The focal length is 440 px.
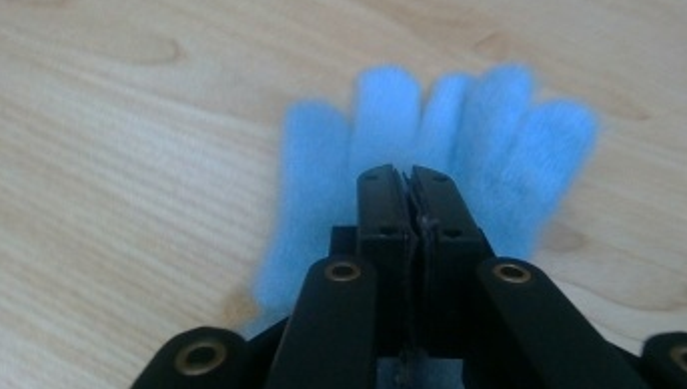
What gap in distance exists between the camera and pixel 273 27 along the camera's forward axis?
0.15 metres

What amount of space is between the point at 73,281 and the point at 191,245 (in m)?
0.03

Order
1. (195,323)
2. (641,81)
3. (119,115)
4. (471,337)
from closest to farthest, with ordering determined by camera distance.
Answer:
(471,337)
(195,323)
(119,115)
(641,81)

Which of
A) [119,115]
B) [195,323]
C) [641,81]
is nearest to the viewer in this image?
[195,323]

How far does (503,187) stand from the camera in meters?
0.11

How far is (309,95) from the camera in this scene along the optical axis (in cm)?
13.6

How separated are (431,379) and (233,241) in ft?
0.19

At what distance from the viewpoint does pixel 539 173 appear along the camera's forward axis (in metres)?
0.12

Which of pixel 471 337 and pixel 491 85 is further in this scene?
pixel 491 85

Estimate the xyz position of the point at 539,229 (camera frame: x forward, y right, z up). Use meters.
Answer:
(0.110, 0.051, -0.009)

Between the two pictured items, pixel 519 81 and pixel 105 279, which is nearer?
pixel 105 279

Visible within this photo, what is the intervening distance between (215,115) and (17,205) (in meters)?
0.05

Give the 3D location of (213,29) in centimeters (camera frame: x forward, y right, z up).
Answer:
(14.3, -4.3, 5.4)

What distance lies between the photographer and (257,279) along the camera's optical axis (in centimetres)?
10.6

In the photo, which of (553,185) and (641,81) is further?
(641,81)

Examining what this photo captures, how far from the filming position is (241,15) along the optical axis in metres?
0.15

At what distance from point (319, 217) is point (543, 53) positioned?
114 mm

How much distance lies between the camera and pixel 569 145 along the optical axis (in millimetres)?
122

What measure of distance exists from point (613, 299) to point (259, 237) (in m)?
0.10

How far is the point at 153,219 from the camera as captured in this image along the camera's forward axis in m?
0.11

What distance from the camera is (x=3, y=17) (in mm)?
135

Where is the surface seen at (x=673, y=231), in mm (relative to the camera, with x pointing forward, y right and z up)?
(130, 102, -11)

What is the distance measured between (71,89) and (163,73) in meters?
0.03
